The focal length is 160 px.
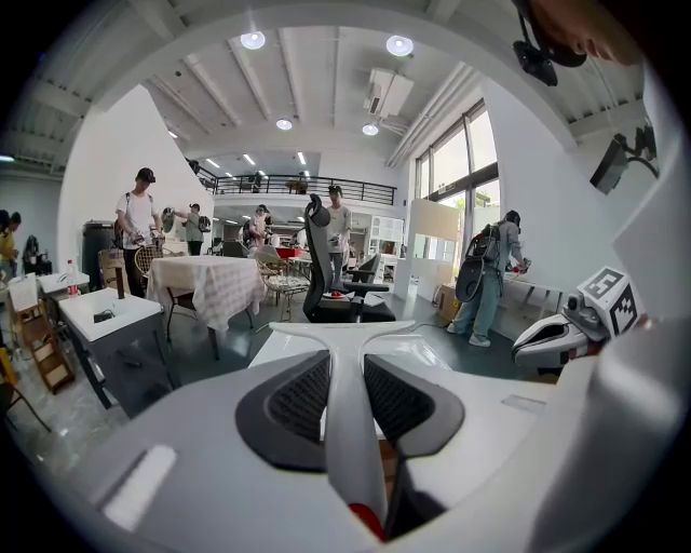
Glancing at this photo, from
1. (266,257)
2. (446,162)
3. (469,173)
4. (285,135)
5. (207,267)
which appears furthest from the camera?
(285,135)

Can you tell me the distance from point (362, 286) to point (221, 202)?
286.18 inches

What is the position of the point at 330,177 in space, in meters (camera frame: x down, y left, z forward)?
(-3.803, 0.555, 5.804)

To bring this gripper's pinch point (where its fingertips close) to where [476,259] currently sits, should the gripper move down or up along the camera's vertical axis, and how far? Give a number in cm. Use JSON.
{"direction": "up", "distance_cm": 20.0}

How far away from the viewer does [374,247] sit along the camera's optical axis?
4774mm

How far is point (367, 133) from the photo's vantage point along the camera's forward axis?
4527mm

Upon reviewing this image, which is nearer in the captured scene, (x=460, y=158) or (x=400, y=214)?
(x=460, y=158)

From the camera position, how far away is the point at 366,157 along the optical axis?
5721mm

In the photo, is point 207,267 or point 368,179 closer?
point 207,267

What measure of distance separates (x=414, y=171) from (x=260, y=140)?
597.0 cm

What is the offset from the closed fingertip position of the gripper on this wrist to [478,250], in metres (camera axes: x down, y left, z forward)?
(-0.303, -1.342, 1.256)

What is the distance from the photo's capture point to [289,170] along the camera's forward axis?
19.573 feet

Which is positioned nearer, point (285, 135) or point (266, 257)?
point (266, 257)

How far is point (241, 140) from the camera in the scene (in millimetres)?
4671

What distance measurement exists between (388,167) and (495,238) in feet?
20.432

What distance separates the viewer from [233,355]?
3.244 feet

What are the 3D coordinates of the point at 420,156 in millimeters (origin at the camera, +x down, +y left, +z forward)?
(-4262, -2701, 4770)

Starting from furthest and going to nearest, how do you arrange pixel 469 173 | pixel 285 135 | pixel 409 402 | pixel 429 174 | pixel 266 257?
1. pixel 285 135
2. pixel 429 174
3. pixel 469 173
4. pixel 266 257
5. pixel 409 402

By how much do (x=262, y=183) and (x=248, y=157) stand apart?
4.416 ft

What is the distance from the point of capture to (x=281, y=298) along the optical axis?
2384mm

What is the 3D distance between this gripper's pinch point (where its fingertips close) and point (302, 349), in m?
0.436

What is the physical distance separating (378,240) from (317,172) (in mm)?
4024

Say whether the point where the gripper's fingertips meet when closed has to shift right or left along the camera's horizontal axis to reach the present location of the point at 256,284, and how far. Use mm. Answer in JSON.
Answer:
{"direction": "left", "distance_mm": 800}

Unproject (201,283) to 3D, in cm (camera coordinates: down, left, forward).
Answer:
(5.0, 81.0, 74.2)

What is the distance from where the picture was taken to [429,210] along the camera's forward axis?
2737 mm

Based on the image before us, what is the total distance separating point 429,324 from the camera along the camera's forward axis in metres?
1.959

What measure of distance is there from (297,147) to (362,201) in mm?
3330
